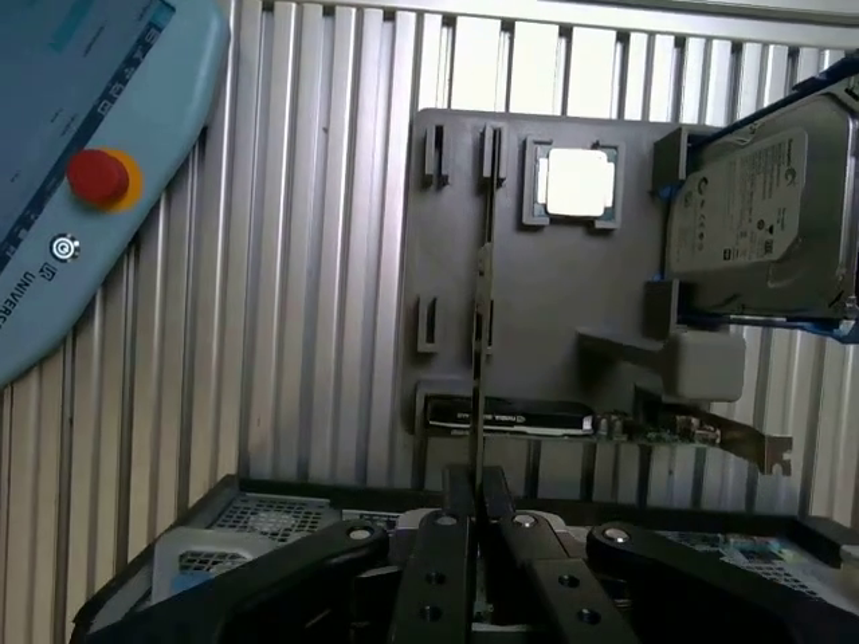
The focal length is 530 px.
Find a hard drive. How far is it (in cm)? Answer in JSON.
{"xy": [765, 216], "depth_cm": 25.6}
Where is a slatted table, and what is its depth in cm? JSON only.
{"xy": [322, 269], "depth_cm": 35.5}
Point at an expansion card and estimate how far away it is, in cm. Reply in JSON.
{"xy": [512, 419], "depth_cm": 28.5}
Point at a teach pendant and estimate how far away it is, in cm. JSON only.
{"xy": [82, 173], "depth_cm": 29.3}
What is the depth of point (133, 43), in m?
0.311
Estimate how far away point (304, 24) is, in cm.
34.8
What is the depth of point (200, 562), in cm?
21.6
